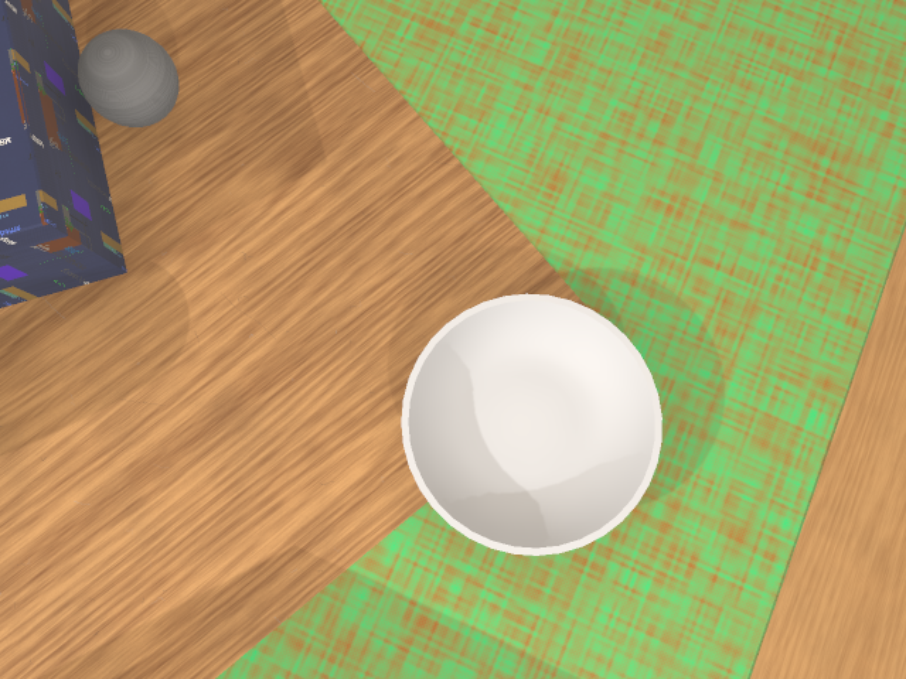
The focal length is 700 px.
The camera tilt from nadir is 11 deg.
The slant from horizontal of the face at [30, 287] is 90 deg.
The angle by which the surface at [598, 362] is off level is 40 deg.
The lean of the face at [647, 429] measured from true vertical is 34 deg.
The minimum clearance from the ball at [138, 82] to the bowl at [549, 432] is 6.5 inches.
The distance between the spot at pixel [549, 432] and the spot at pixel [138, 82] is 9.4 inches.
